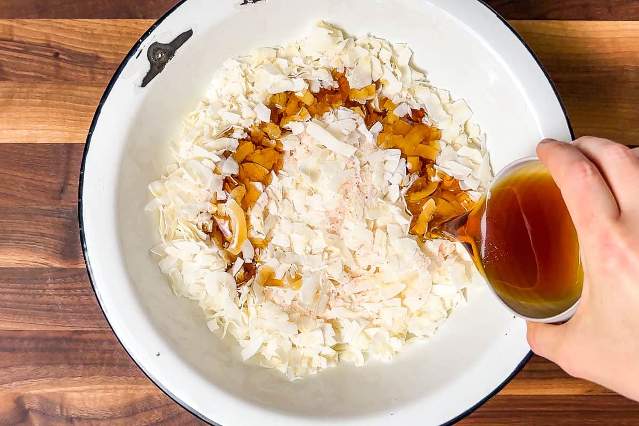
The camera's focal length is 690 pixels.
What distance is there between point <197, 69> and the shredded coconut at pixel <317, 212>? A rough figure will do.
11 cm
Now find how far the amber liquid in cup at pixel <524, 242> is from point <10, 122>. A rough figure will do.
34 cm
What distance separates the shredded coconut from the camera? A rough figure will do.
44 cm
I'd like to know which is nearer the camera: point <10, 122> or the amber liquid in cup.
the amber liquid in cup
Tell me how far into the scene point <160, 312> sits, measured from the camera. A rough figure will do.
41 cm
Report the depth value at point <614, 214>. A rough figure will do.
29 cm
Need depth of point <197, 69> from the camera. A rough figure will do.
42 cm
